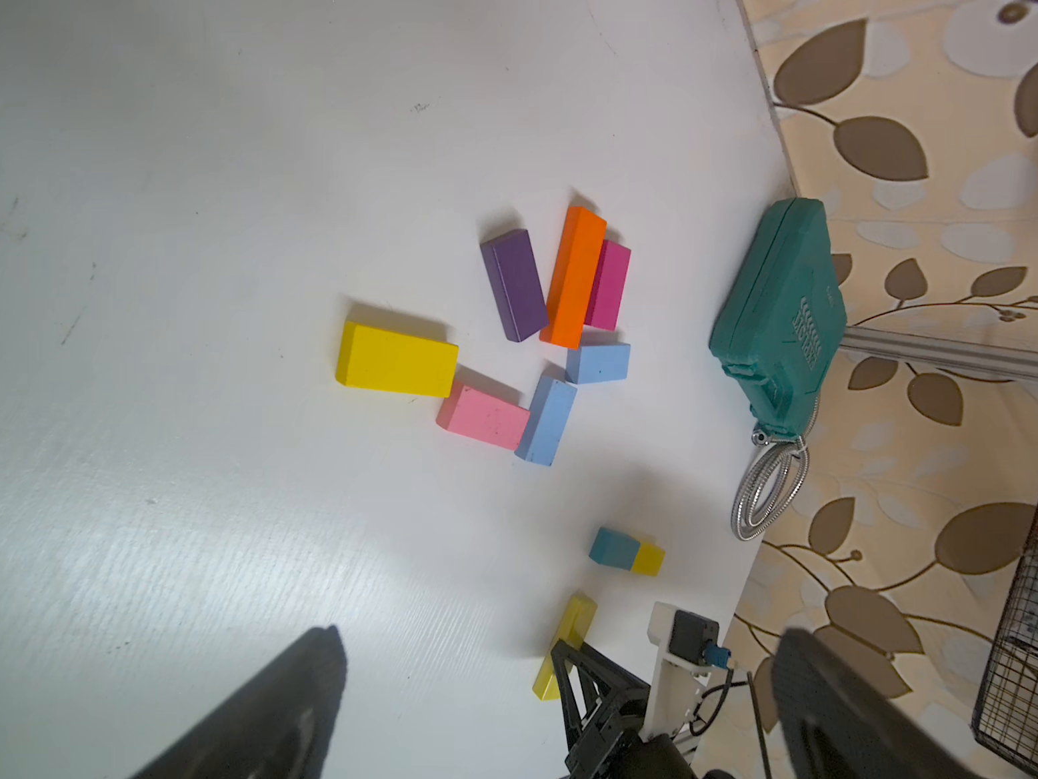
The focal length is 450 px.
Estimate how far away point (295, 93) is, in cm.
19.2
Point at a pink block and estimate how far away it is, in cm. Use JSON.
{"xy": [474, 415], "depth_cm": 28.0}
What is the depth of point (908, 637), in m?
0.670
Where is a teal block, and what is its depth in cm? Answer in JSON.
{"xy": [616, 548], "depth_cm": 42.7}
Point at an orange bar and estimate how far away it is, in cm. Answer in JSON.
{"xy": [585, 226], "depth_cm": 30.5}
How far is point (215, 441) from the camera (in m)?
0.202
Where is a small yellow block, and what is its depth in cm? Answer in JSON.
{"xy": [385, 359], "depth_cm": 23.2}
